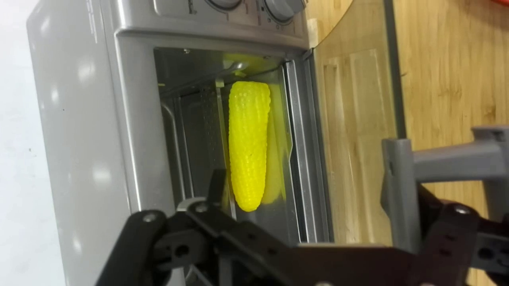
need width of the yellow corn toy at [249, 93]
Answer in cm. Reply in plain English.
To grasp the yellow corn toy at [249, 93], the gripper must open about 4.5 cm.
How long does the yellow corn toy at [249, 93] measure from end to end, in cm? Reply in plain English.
Measured end to end, the yellow corn toy at [249, 93] is approximately 15.8 cm.
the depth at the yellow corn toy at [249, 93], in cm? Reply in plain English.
Looking through the camera, the yellow corn toy at [249, 93] is about 32.5 cm away.
